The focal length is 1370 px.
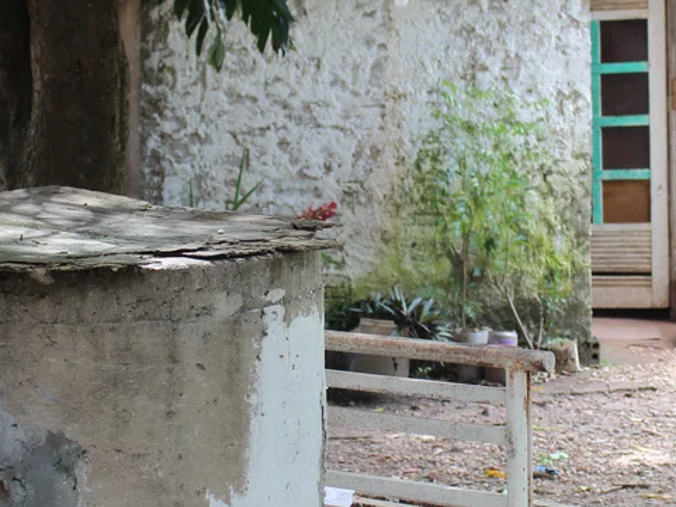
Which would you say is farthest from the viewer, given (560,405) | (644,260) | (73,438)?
(644,260)

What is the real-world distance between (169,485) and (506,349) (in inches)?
34.6

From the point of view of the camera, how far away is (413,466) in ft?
19.0

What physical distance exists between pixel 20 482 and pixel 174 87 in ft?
17.7

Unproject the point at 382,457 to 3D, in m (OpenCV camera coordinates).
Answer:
(0.20, 0.88, 5.96)

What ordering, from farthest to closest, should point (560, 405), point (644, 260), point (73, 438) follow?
point (644, 260), point (560, 405), point (73, 438)

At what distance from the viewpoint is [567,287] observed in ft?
25.9

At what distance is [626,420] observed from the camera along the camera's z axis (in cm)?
667

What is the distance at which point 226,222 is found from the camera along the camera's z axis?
8.90 ft

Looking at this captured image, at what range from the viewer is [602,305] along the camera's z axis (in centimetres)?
966

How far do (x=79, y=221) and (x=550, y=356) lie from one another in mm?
994

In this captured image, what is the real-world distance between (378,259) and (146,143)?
1.43 m

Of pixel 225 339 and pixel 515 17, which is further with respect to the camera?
pixel 515 17

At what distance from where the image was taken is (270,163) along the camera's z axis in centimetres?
768

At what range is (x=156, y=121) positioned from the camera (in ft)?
24.6

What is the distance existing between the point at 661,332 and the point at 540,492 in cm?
422

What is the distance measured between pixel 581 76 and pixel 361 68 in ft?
4.24

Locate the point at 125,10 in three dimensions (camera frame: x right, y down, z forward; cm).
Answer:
(-114, -131, 748)

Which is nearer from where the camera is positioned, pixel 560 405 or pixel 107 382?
pixel 107 382

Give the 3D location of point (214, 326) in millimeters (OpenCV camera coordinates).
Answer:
(-208, 123, 2343)

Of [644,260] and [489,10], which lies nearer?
[489,10]

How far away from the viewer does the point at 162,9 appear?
740 cm

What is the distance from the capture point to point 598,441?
6.21m
